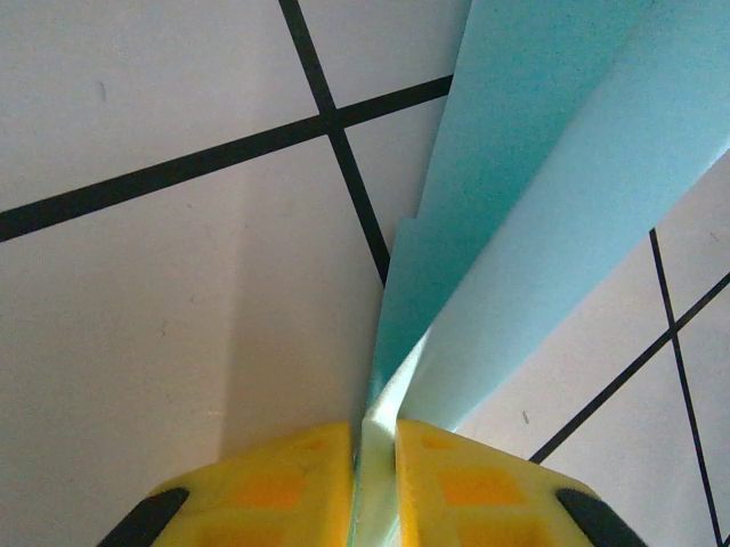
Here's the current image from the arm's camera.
Less than 41 millimetres from the camera: is that where the point at (465,442) is? Return a boolean.
Answer: False
Do you think the point at (511,319) or the point at (162,212) is closer to the camera?
Answer: The point at (162,212).
the depth at the point at (687,315)? No need to be exact. Don't use digits.
Answer: One hundred sixty-one millimetres.
The point at (348,506) is how far from the point at (162,212)? No need to be exact. Don't use digits.
Answer: Sixty-five millimetres.
